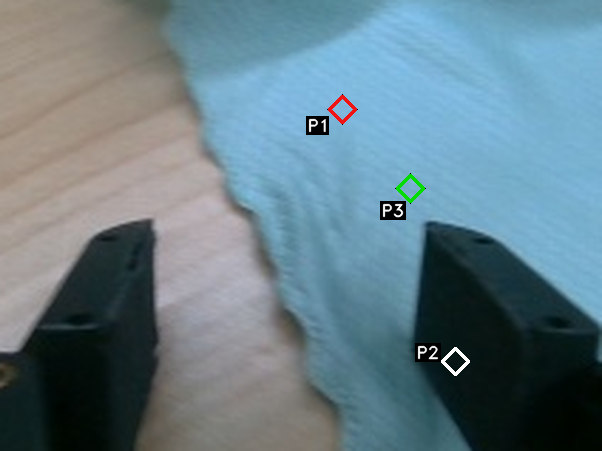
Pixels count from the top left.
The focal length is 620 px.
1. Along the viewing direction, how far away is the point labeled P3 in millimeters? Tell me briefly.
Roughly 132 millimetres from the viewpoint.
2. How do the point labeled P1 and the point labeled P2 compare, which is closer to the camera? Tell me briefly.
Pretty sure it's the point labeled P2.
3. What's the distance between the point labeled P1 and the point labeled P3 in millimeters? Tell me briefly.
approx 25 millimetres
